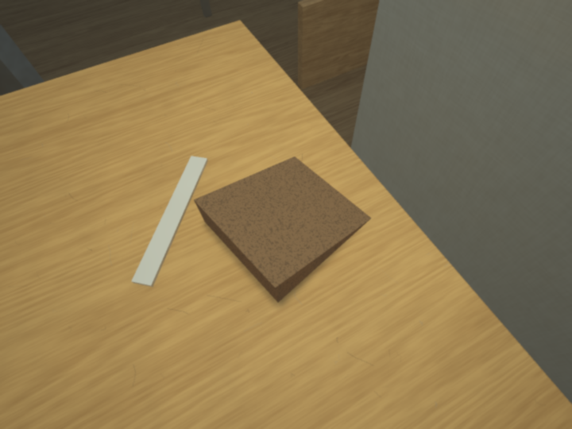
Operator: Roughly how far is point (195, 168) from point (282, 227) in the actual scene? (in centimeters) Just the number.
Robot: 13.7
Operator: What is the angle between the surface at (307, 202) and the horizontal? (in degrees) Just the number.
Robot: 18
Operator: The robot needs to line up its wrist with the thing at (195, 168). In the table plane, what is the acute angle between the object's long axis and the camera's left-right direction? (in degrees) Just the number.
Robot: 78
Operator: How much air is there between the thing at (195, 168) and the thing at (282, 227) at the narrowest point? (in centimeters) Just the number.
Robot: 2.4
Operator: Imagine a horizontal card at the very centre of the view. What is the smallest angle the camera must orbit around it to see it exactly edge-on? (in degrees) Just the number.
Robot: 59
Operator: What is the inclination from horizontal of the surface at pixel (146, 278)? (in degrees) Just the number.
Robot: 0
